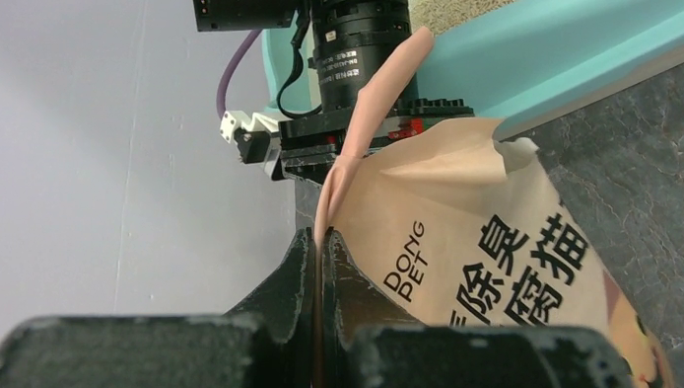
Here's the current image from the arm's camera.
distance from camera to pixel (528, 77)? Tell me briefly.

It's 284 mm away.

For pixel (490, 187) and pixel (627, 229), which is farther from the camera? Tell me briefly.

That's pixel (627, 229).

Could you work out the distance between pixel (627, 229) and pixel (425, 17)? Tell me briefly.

Roughly 306 mm.

